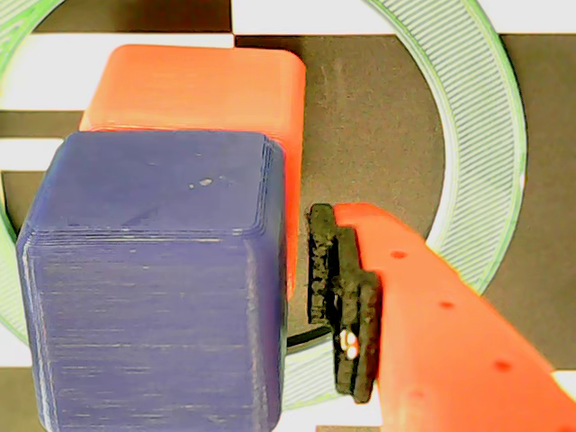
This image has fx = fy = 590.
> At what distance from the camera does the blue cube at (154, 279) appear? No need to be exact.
Roughly 103 millimeters.
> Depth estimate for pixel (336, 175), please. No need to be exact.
Roughly 182 millimeters.
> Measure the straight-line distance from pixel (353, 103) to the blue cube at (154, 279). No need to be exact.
Roughly 92 millimeters.
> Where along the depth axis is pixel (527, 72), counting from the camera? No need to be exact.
Roughly 170 millimeters.
